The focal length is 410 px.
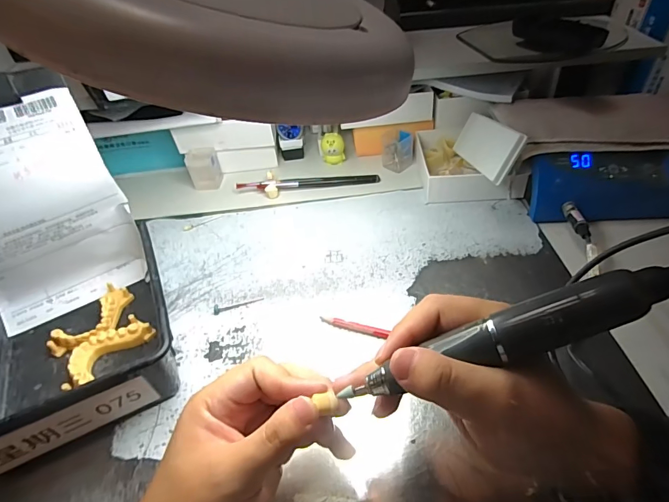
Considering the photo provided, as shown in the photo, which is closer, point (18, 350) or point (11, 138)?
point (11, 138)

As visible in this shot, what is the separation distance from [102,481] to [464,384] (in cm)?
28.2

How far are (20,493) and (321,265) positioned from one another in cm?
29.1

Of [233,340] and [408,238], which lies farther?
[408,238]

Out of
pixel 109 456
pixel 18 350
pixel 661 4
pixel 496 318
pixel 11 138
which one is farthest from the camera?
pixel 661 4

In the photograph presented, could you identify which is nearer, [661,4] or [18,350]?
[18,350]

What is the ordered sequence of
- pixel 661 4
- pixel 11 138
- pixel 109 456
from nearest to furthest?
pixel 109 456 < pixel 11 138 < pixel 661 4

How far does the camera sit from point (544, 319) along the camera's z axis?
19.3cm

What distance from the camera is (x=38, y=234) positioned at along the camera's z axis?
1.308 ft

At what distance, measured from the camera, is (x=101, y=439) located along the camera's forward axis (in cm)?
34.6

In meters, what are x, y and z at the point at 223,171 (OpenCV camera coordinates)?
(-0.157, -0.116, 0.596)

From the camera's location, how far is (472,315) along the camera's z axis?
0.228 m

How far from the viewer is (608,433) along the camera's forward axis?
0.688 feet

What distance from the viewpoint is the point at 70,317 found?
1.477 feet

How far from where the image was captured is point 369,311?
39.5 centimetres

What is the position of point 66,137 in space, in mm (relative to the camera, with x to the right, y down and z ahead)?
(-235, -102, 380)

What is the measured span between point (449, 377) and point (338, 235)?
306 mm

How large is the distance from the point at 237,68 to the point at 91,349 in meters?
0.323

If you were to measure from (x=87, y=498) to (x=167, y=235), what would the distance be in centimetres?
28.1

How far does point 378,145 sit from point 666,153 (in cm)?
36.0

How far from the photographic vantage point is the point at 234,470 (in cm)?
21.9

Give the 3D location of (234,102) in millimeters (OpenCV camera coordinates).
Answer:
(-41, -62, 171)

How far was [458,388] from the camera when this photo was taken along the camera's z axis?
190mm
